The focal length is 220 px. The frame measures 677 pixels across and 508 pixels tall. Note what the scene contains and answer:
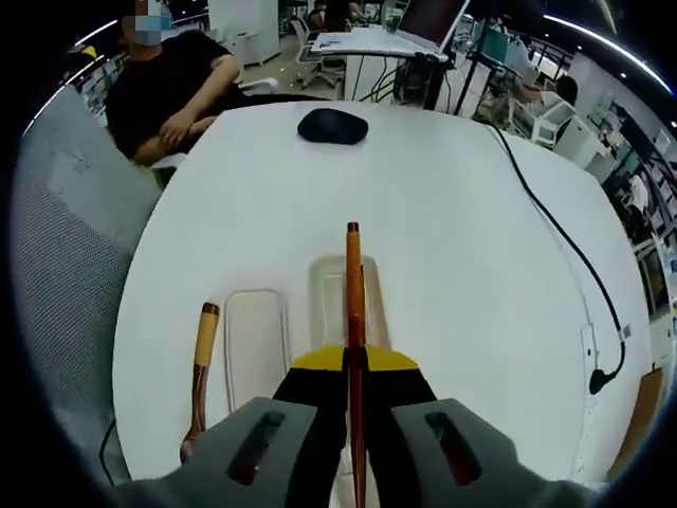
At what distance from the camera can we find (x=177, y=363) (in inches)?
5.16

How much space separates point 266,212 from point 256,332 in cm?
12.0

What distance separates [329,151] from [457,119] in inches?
11.98

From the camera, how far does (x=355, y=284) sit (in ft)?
0.43

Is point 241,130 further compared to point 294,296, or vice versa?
point 241,130

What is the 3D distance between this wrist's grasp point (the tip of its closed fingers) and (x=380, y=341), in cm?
3.6

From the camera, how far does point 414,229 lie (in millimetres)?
215

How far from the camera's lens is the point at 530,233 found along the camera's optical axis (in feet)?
0.74

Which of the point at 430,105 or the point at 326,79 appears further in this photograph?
the point at 326,79

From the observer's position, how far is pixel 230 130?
30.6 centimetres

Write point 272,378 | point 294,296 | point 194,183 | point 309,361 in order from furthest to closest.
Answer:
point 194,183, point 294,296, point 272,378, point 309,361

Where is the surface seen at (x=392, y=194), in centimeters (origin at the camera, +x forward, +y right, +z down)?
(23.8, 4.7, -5.8)

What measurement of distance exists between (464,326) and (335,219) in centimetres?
15.5

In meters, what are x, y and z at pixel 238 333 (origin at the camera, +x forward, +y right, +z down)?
(0.153, -0.089, 0.070)

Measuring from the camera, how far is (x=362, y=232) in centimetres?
20.9

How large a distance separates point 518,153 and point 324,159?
397 millimetres

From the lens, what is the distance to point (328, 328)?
0.526ft

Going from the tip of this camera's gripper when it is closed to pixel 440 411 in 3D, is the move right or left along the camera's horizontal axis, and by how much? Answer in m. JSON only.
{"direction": "right", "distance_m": 0.016}

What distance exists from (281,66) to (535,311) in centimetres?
439.2

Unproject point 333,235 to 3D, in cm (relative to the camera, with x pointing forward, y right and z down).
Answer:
(20.6, -1.5, -1.1)

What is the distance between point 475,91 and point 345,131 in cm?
180.0

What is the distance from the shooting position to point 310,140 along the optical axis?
283 mm

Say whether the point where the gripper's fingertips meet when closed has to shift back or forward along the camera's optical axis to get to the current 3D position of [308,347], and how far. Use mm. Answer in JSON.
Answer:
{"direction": "forward", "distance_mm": 26}

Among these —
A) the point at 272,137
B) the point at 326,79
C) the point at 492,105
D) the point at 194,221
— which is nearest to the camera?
the point at 194,221

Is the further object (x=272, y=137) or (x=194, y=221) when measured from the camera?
(x=272, y=137)

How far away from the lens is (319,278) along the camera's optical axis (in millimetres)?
183

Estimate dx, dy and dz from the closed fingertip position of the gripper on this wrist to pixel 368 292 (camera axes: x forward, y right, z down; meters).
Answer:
(0.051, 0.004, -0.018)
